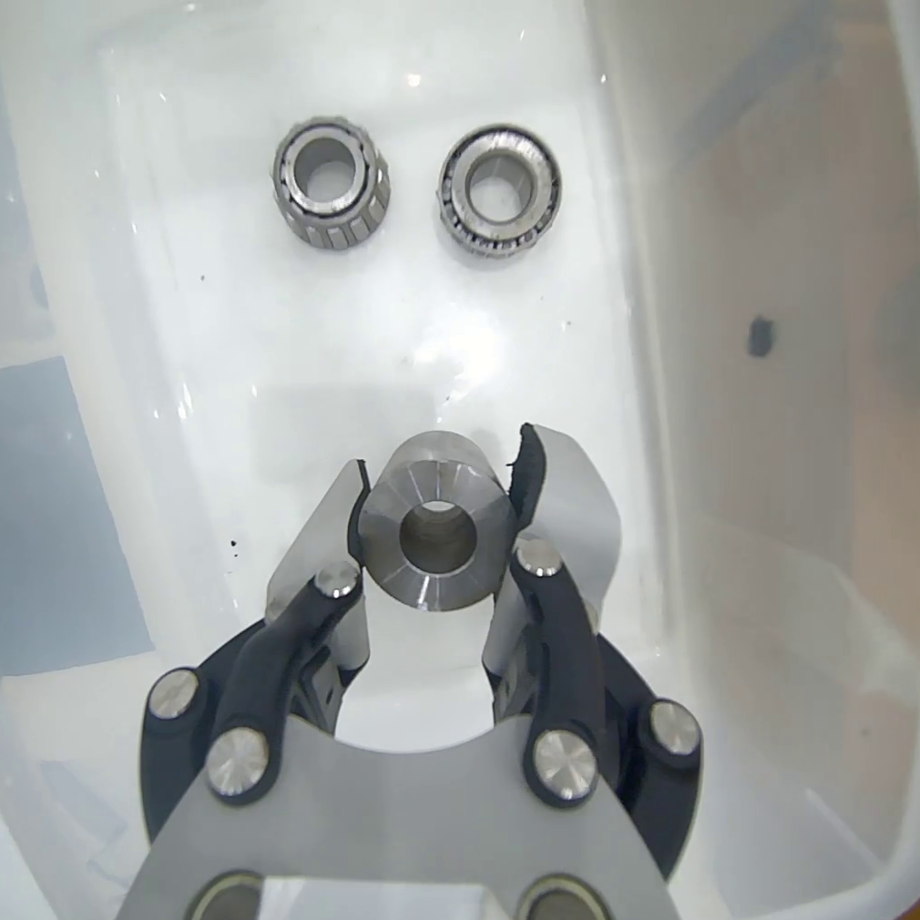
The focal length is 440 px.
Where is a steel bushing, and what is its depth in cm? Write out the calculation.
Pixel: (332, 185)
Edge pixels: (280, 206), (383, 158)
Span in the image = √((383 - 280)² + (206 - 158)²) = 114 px
Actual span ≈ 3.6 cm
Depth = focal length · actual span / span in the image = 440 · 3.6 / 114 = 13.9 cm
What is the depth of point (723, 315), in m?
0.115
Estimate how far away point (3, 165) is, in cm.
14.8
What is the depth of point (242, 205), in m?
0.150
